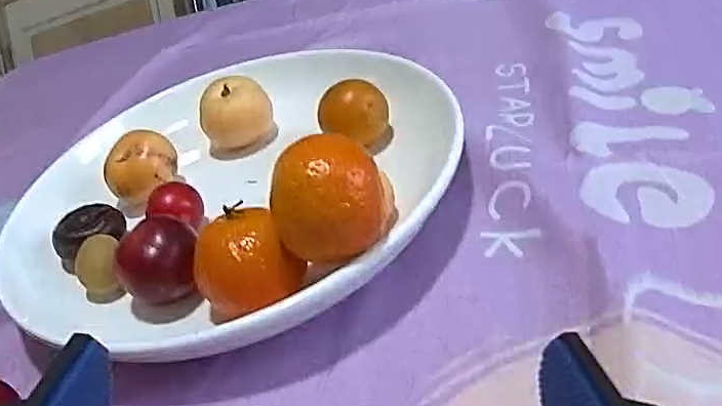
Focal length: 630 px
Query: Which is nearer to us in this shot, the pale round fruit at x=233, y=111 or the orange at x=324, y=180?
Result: the orange
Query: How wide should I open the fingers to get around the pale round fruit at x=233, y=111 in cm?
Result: 4.5 cm
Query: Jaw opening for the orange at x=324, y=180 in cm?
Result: 4.2 cm
